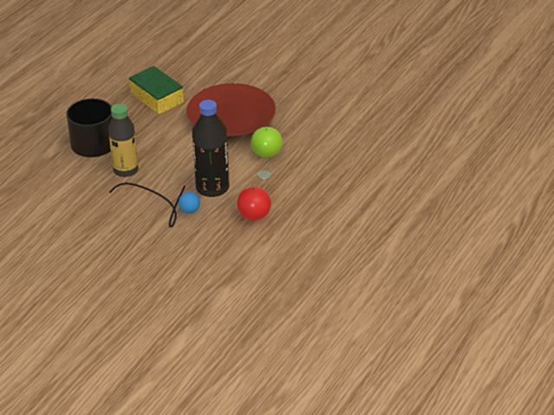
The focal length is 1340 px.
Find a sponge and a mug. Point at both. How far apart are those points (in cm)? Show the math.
Sponge: at (156, 89), depth: about 268.4 cm
Mug: at (89, 127), depth: about 253.8 cm
Gap in the image plane: about 14.2 cm
Depth gap = 268.4 - 253.8 = 14.6 cm
Total distance = sqrt(gap in the image plane^2 + depth gap^2) = sqrt(14.2^2 + 14.6^2) = 20.4 cm
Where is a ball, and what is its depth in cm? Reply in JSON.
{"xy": [189, 202], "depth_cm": 242.8}
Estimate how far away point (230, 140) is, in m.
2.621
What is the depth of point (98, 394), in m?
2.122
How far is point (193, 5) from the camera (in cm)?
300.0
